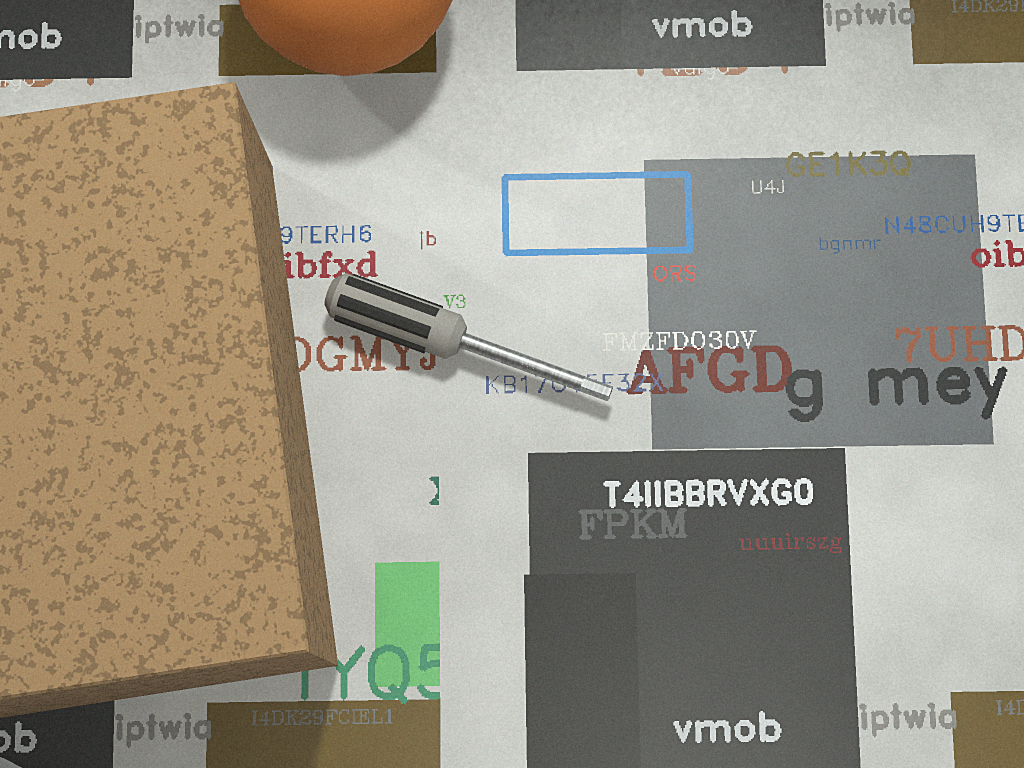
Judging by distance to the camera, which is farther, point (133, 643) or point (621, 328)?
point (621, 328)

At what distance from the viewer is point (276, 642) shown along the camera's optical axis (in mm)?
523

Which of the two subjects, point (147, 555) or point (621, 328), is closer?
point (147, 555)

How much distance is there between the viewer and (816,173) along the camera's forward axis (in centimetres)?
63.3

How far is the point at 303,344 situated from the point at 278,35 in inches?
4.01

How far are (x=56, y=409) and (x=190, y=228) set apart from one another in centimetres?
6.5

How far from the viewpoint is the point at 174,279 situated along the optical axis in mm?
544

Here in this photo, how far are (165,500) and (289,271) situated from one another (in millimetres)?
123

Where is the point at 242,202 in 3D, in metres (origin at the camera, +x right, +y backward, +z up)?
(-0.079, -0.549, 0.053)

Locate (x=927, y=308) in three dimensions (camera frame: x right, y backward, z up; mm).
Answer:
(139, -624, 25)

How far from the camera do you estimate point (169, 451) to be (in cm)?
53.4

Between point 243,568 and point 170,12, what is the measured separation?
221 mm

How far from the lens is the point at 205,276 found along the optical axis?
0.544 metres

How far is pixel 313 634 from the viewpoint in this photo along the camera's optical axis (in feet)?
1.778

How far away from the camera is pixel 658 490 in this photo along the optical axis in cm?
61.3

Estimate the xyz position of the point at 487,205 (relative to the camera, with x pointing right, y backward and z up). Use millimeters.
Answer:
(-8, -632, 60)

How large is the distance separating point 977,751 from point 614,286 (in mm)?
191

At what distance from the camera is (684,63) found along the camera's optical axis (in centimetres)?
64.2

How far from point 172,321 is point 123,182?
0.148 ft

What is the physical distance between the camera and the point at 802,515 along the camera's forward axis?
611 millimetres

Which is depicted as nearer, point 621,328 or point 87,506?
point 87,506
